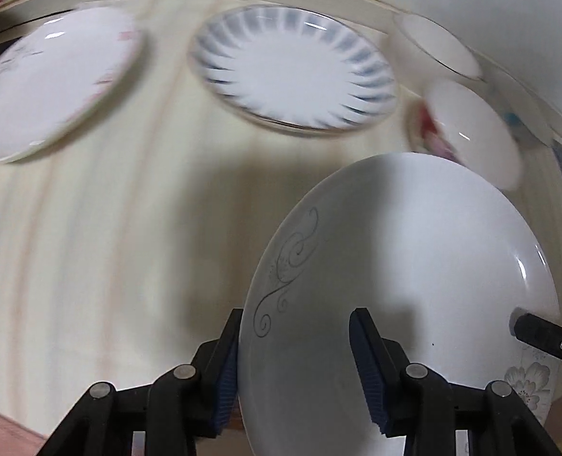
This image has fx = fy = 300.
Along the camera's viewing axis, the point at 333,118 is 226 mm out.
Weighing the point at 385,455 against the point at 412,146 for camera distance, the nearer is the point at 385,455.
Of the two, the point at 121,352 and the point at 156,85, the farther is the point at 156,85.
The point at 412,146 lies at a distance from the point at 333,118 of about 77 mm.
Measured from the camera, the closer of the point at 500,275 and the point at 304,157 is the point at 500,275.
Going straight from the point at 304,157 to the point at 156,85 covers 136 mm.
Taking depth into account, the point at 385,455 and the point at 121,352 are 157 mm apart.
